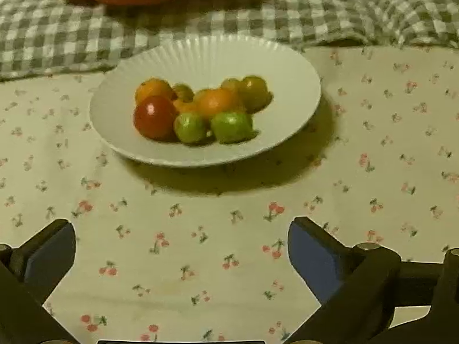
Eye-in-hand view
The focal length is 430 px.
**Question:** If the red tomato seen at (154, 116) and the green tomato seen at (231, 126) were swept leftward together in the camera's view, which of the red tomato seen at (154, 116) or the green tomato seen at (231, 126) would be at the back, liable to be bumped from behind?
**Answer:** The green tomato

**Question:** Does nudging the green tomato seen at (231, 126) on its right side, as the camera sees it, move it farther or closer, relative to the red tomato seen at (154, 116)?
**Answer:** Closer

